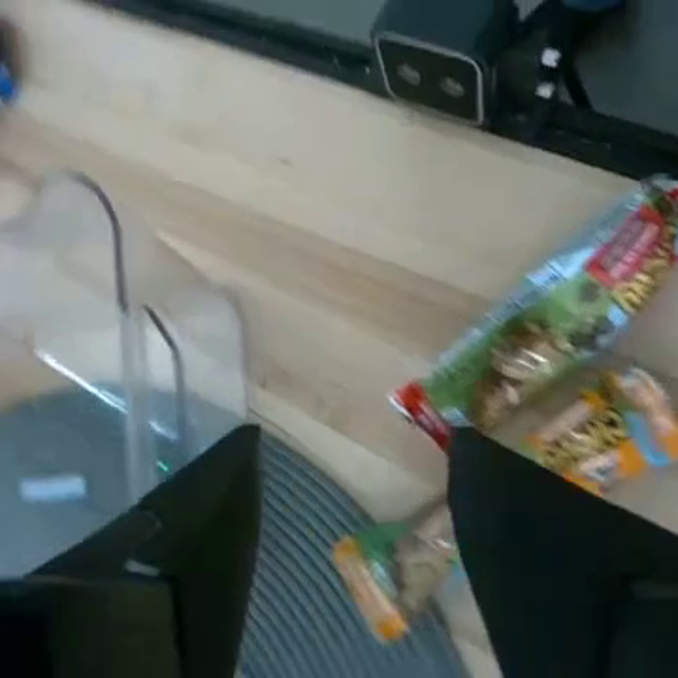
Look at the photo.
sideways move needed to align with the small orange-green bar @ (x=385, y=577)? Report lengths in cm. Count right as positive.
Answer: 2.2
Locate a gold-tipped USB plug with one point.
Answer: Not found
